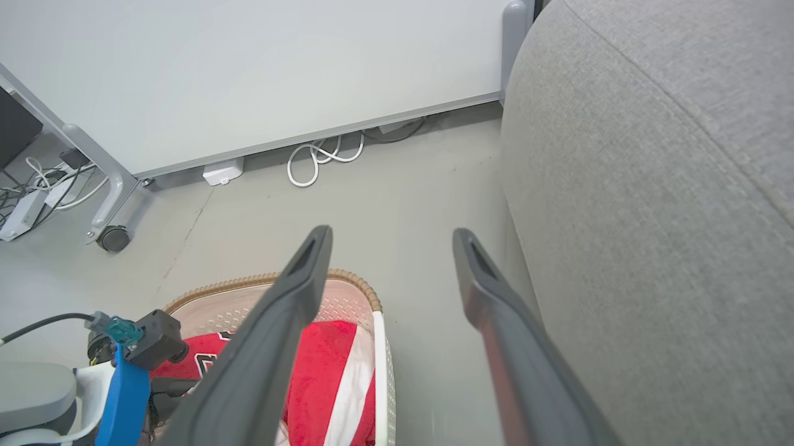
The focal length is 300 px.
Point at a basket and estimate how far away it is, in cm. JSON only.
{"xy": [211, 308], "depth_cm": 37.9}
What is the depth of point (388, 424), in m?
0.233
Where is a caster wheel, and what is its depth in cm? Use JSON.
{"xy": [114, 237], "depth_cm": 68.5}
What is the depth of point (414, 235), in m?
0.553
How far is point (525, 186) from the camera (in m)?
0.302
